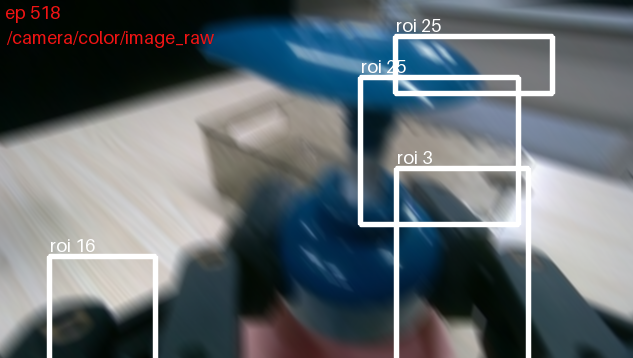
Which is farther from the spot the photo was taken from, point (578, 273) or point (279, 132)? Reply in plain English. Between point (578, 273) and point (279, 132), the more distant from the lens is point (279, 132).
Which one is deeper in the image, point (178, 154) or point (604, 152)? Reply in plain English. For point (604, 152) versus point (178, 154), the deeper object is point (604, 152).
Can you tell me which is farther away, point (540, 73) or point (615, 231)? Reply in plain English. Between point (540, 73) and point (615, 231), the greater distance from the camera belongs to point (540, 73).
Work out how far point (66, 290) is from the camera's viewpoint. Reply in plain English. Relative to the camera, point (66, 290) sits at a depth of 9.8 inches.
